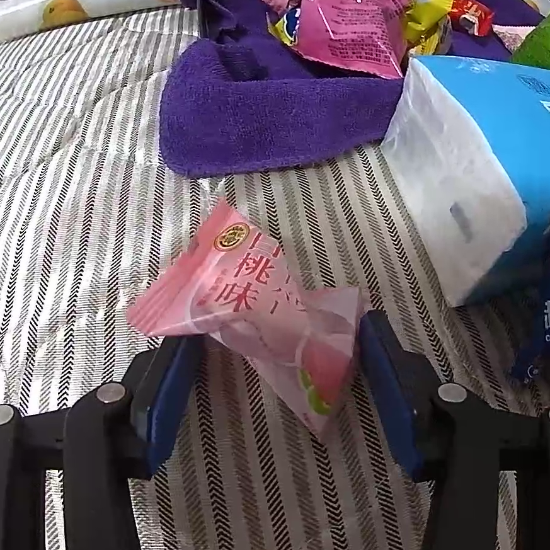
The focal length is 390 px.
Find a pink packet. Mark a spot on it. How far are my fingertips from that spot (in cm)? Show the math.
Where the fingertips would meet: pixel (279, 321), depth ~ 13.1 cm
Pink packet: pixel (232, 290), depth ~ 9.6 cm
Forward = object depth - fingertip depth = 9.6 - 13.1 = -3.5 cm
Right of the fingertips ~ -1.2 cm
Down from the fingertips ~ -1.7 cm
Total distance = sqrt(forward**2 + right**2 + down**2) = sqrt((-3.5)**2 + (-1.2)**2 + (-1.7)**2) = 4.1 cm
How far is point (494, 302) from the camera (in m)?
0.131
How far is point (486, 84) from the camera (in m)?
0.120
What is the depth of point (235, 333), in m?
0.093
